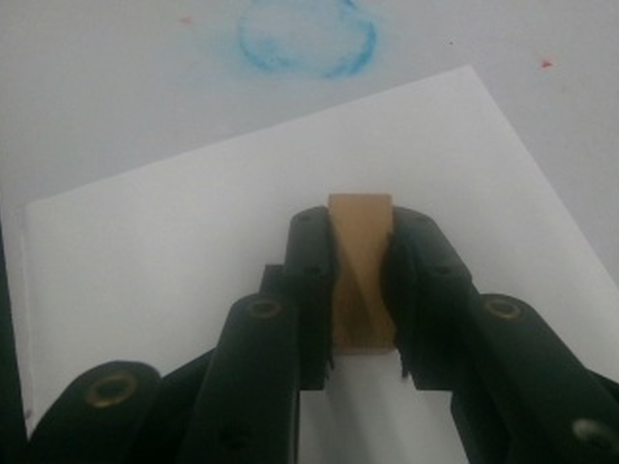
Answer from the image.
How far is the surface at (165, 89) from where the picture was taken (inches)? 5.4 in.
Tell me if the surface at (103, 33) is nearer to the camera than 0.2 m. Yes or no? Yes.
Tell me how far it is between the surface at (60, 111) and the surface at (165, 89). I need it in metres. 0.033 m.
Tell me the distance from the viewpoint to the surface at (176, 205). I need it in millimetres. 123 mm.
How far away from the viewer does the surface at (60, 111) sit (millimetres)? 134 mm.
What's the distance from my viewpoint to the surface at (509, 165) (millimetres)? 130 mm.
